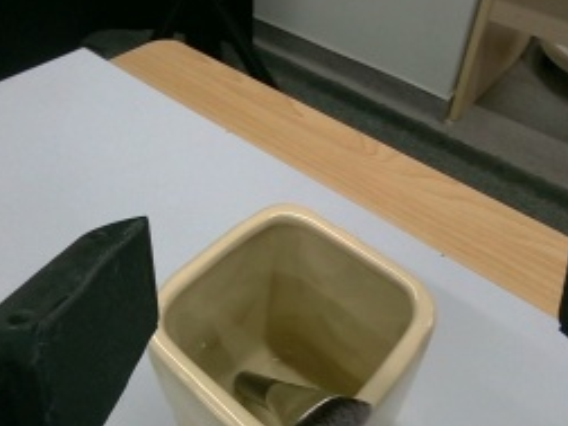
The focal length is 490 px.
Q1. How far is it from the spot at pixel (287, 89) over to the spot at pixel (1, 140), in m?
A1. 1.261

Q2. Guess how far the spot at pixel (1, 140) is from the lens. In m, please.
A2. 0.395

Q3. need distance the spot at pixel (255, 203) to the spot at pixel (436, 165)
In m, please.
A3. 1.088

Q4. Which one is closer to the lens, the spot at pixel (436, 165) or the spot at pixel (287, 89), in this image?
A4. spot at pixel (436, 165)

